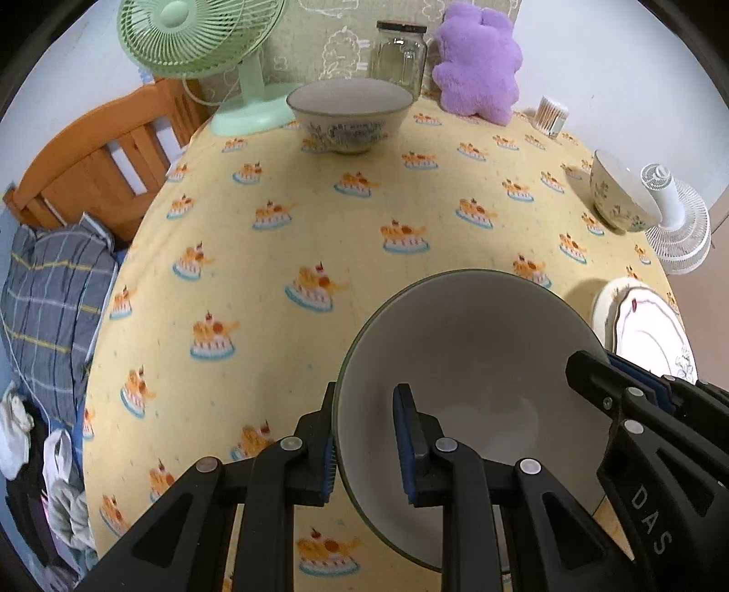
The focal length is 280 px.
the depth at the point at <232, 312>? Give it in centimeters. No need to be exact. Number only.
18
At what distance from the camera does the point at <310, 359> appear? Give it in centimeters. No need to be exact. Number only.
17
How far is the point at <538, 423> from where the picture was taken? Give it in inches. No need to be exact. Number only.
5
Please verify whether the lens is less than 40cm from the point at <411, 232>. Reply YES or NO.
YES
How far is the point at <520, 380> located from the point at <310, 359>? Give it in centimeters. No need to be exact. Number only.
12
